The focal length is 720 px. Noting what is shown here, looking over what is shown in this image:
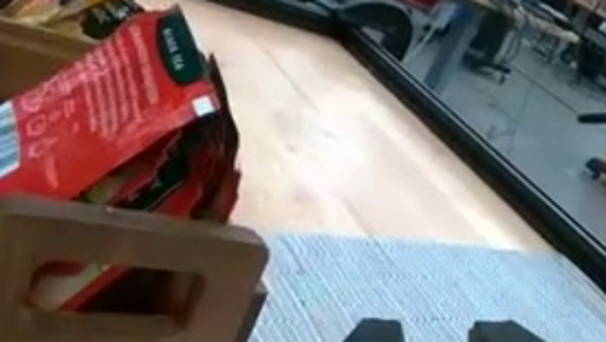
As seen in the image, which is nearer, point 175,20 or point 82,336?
point 82,336

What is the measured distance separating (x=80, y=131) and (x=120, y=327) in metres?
0.052

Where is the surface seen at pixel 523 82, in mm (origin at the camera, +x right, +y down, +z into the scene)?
(1407, -558, 4465)

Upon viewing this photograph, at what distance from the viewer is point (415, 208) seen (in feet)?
1.368

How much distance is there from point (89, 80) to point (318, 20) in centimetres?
50.7

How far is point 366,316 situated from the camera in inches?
11.60

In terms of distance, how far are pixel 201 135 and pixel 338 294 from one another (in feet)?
0.457

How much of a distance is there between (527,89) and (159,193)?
4.536 meters

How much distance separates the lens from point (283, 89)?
511 mm

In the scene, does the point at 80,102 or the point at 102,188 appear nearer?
the point at 102,188

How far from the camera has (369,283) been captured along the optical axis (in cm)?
32.0

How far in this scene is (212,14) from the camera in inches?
23.94

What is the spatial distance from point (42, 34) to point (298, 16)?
0.405 m

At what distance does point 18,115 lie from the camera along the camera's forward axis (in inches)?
7.98

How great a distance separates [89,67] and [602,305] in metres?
0.323

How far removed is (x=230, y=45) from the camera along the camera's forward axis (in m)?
0.549

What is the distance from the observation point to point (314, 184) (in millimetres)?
391

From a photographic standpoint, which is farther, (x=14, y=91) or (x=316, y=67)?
(x=316, y=67)

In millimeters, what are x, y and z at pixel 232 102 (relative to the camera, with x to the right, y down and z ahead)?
(-42, -41, 449)

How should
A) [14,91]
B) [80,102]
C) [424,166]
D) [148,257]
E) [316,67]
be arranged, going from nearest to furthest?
[148,257], [80,102], [14,91], [424,166], [316,67]

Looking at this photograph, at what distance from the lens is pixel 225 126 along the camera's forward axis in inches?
7.29

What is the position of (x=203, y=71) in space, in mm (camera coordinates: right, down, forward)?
(-25, -25, 189)

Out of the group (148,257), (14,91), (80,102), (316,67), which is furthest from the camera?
(316,67)
